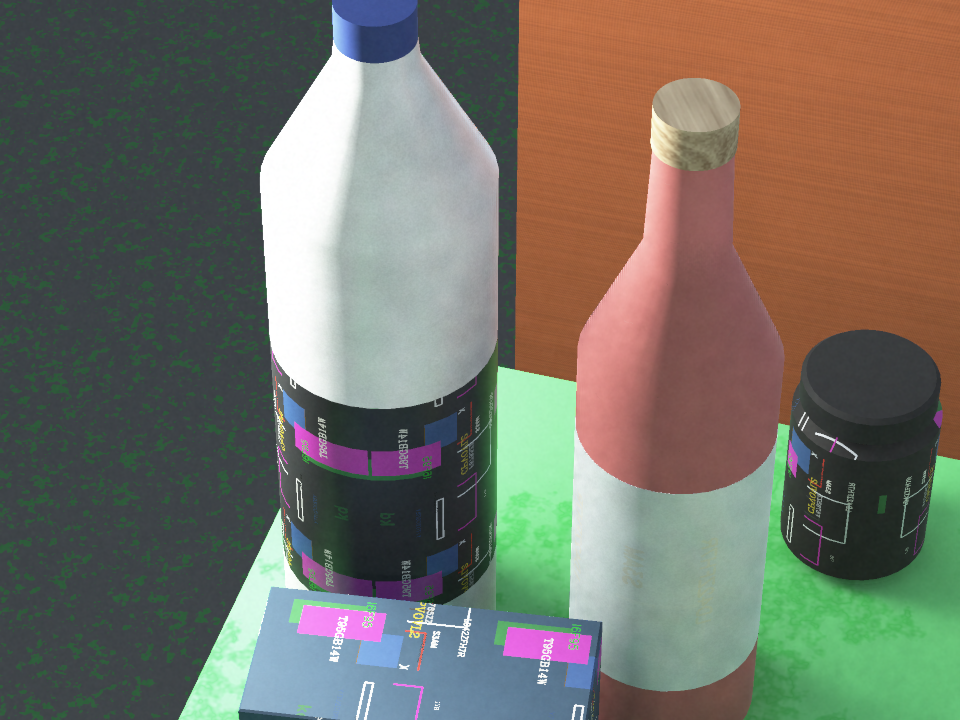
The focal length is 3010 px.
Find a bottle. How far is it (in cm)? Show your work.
Location: (384, 324)
Opposite edges: (268, 305), (497, 305)
Span in the image = 497 − 268 = 229 px
True span ≈ 8.6 cm
Distance = focal length × true span / span in the image = 3010 × 8.6 / 229 = 113.0 cm
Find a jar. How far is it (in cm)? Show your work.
Location: (861, 455)
Opposite edges: (843, 578), (878, 331)
Span in the image = √((878 − 843)² + (578 − 331)²) = 249 px
True span ≈ 10.7 cm
Distance = focal length × true span / span in the image = 3010 × 10.7 / 249 = 129.3 cm
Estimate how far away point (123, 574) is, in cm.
241.2
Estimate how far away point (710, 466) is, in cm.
109.4
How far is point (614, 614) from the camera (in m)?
1.157
